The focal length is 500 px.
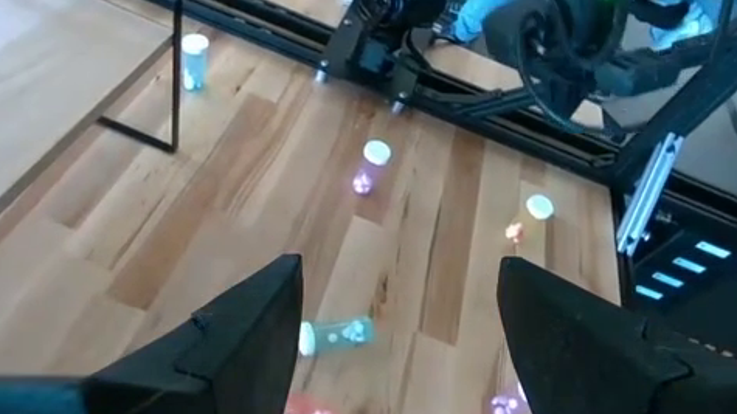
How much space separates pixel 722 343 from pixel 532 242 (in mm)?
1447

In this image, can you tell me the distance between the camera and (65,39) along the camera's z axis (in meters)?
0.36

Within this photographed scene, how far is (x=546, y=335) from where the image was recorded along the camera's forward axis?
86 mm

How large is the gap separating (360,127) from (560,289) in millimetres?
534

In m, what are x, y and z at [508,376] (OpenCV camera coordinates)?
(0.129, 0.156, 0.469)

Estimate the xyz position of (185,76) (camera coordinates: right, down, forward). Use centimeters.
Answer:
(-20.7, -14.7, 56.0)

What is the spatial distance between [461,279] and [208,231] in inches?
10.03

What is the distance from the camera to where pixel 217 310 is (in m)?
0.08

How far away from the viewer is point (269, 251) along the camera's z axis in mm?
475

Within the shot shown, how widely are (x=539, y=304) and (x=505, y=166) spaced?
57.4 centimetres

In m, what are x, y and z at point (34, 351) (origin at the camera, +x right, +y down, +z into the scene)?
(-0.248, 0.107, 0.371)

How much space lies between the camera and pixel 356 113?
2.042 feet

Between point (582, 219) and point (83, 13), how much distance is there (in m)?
0.57

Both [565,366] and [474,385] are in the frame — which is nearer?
[565,366]

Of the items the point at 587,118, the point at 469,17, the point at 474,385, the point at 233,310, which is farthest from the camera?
the point at 587,118

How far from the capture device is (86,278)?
412mm

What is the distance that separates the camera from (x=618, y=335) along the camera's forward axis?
7.1cm

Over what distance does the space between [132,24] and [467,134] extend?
0.42 m

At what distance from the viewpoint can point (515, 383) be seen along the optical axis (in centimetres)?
46.6

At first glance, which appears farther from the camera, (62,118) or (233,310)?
(62,118)

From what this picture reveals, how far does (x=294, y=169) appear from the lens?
542mm

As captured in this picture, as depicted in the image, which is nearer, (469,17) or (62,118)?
(62,118)

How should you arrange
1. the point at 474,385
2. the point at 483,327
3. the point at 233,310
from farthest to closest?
the point at 483,327 → the point at 474,385 → the point at 233,310
